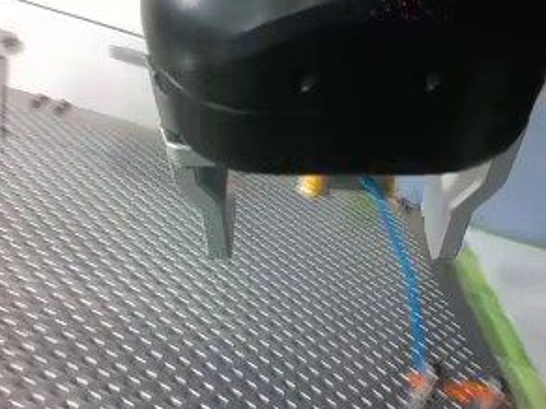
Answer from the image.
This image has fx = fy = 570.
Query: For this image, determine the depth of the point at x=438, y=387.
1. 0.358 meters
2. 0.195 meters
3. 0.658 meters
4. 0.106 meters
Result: 2
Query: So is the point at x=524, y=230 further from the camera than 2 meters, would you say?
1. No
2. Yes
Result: 1
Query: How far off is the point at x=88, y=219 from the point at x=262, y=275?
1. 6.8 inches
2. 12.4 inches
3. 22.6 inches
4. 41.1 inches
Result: 1
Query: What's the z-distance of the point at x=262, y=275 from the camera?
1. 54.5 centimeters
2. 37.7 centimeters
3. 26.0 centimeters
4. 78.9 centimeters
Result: 1
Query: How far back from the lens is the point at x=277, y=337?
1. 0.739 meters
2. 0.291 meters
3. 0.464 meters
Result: 3
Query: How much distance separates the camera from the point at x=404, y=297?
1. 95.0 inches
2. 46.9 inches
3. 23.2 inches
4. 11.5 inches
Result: 3
